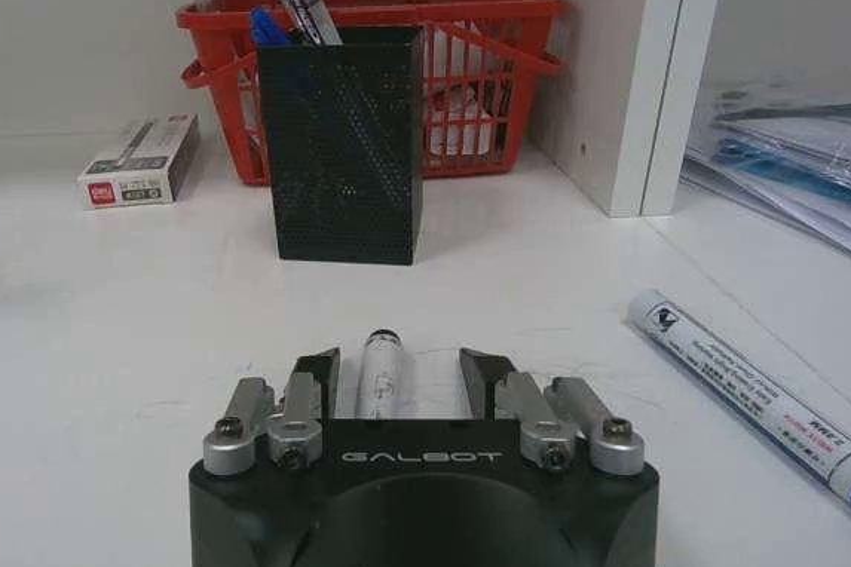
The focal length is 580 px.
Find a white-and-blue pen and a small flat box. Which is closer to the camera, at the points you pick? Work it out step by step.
White-and-blue pen: pixel (737, 388), depth: about 19.6 cm
Small flat box: pixel (140, 159), depth: about 39.3 cm
Depths: 19.6 < 39.3
Closer: white-and-blue pen
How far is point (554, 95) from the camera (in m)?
0.42
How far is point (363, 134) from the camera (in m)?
0.27
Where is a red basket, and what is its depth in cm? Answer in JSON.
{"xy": [484, 70], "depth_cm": 36.5}
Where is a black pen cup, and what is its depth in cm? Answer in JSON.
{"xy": [346, 141], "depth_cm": 26.8}
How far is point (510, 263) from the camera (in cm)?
29.9
